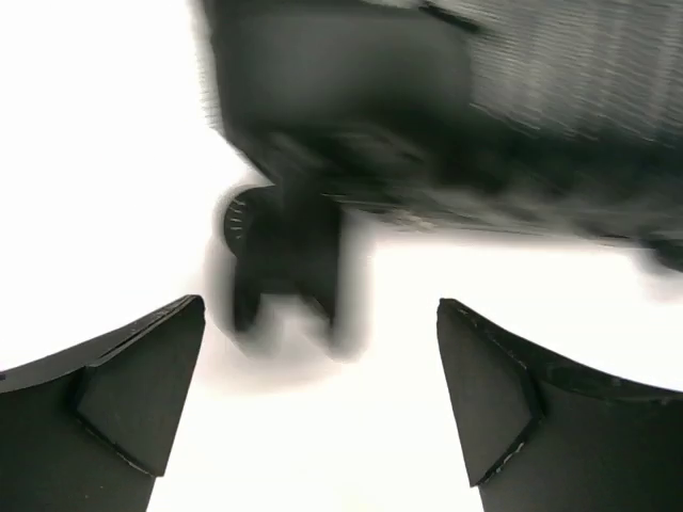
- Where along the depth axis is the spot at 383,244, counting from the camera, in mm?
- Close to 328 mm.
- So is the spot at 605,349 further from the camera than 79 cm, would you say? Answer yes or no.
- no
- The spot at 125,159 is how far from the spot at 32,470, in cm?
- The distance is about 26.9 cm.
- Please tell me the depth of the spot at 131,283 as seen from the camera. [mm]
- Estimated at 313 mm.
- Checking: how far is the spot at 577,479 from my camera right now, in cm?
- Looks like 6.6 cm.
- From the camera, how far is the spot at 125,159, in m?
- The spot at 125,159 sits about 0.295 m away.
